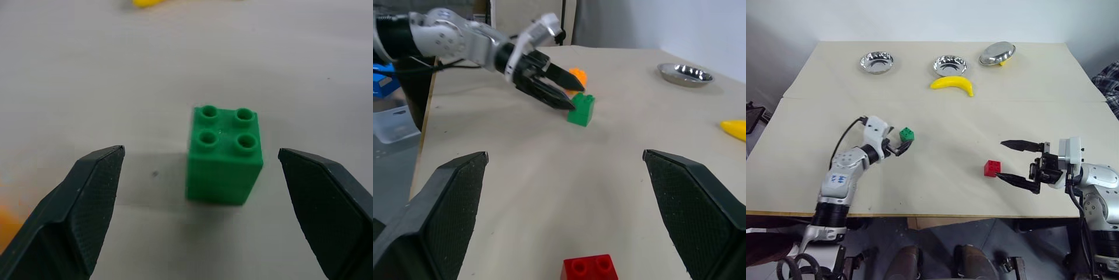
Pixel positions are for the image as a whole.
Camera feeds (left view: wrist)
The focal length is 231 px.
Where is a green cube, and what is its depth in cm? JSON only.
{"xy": [224, 154], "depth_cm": 9.9}
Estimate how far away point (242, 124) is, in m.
0.106
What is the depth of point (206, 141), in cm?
10.5
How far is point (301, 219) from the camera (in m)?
0.082
